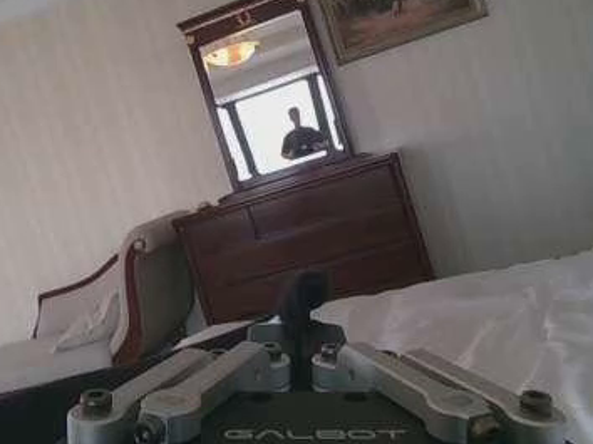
Check whether the distance from the camera to pixel column 242, row 29 is below 9 m. (yes/no)
Answer:
Yes.
Check whether the distance from the camera to pixel column 399, row 255 is below 1.5 m. (yes/no)
Answer:
No.
Check whether the distance from the camera to pixel column 103, row 54 is below 2 m. (yes/no)
Answer:
No.
